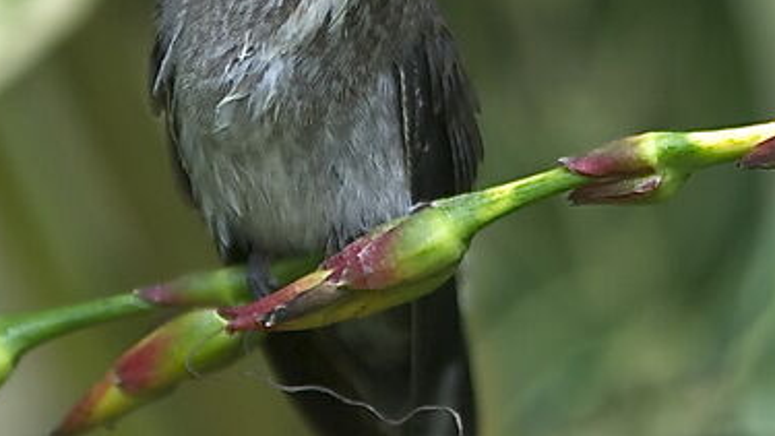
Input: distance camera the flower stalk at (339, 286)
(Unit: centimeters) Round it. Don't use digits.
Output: forty-two centimetres
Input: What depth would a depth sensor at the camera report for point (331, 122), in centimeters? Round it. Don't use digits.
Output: forty-seven centimetres
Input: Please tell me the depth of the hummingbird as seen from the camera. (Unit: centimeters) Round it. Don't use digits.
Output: forty-seven centimetres
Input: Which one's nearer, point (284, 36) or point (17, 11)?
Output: point (284, 36)
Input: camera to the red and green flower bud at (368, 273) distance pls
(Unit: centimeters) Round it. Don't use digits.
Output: forty-two centimetres
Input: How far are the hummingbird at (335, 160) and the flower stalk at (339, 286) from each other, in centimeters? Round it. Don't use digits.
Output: five centimetres
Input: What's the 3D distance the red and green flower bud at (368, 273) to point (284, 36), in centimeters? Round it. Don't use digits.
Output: five centimetres
